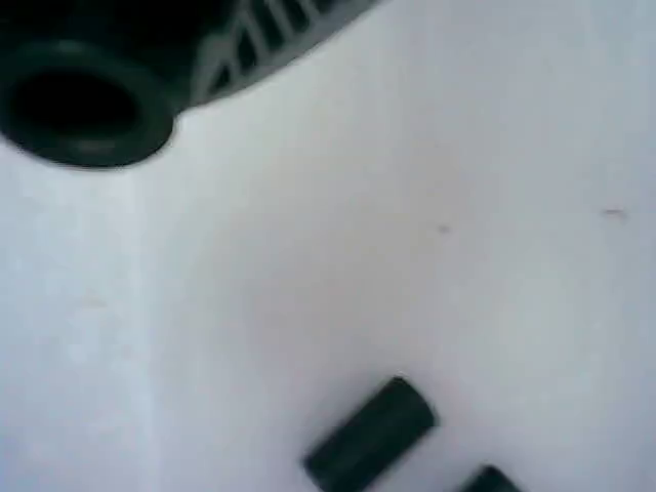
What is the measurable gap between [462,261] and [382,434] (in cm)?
10.2

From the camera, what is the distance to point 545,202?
0.252 m

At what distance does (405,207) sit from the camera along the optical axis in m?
0.260

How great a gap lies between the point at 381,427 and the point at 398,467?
0.078 feet

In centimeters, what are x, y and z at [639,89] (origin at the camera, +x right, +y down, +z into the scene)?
(16.3, -8.5, 25.2)

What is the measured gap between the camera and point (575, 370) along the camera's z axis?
0.796ft

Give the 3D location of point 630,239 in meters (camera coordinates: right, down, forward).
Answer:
(0.154, -0.004, 0.245)

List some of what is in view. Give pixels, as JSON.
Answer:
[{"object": "held sleeve", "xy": [87, 108]}]

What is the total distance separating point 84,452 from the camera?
270 mm

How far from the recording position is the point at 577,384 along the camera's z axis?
0.242m

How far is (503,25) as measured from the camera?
0.261 meters

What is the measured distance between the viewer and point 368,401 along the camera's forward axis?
0.252m

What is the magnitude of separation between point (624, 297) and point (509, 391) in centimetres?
7.7

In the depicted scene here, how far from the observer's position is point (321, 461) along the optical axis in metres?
0.250

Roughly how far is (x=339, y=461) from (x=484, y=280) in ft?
0.410
